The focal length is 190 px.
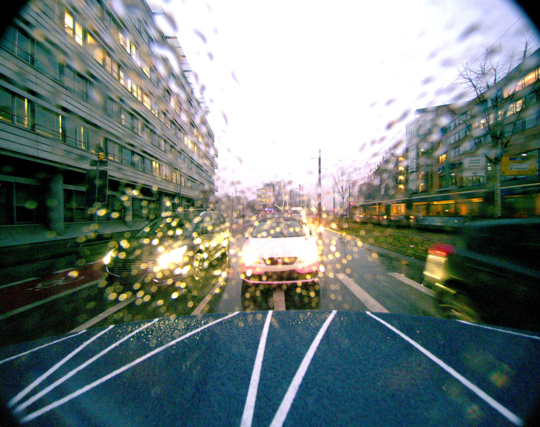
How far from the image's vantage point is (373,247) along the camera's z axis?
8502mm

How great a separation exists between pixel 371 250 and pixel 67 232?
56.5ft

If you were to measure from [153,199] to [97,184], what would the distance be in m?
11.5

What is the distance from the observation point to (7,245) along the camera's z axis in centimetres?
877

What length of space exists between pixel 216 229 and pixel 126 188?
50.4ft

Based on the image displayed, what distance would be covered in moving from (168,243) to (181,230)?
8.95ft

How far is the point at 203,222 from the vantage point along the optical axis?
558 cm

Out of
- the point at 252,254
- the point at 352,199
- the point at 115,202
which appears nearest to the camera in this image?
the point at 252,254

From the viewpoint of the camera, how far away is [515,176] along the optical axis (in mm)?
20105

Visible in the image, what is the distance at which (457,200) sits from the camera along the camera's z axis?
519 inches

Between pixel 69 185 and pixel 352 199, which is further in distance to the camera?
pixel 352 199

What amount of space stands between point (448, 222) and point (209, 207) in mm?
49129

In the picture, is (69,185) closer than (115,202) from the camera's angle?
Yes

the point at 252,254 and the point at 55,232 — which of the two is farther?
the point at 55,232

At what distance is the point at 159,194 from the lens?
74.6 feet

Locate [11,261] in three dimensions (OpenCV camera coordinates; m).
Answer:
(-10.07, 1.76, 7.35)

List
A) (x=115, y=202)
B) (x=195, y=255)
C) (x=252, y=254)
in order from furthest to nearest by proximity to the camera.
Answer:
1. (x=115, y=202)
2. (x=195, y=255)
3. (x=252, y=254)

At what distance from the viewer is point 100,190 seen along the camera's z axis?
35.5 ft

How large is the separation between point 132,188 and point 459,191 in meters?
27.3

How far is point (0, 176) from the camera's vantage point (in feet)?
30.1

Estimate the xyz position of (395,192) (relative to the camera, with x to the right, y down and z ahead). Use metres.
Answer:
(45.10, -8.21, 69.00)

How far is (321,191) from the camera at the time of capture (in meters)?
27.5

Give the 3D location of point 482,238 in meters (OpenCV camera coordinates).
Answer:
(2.46, 0.26, 2.21)
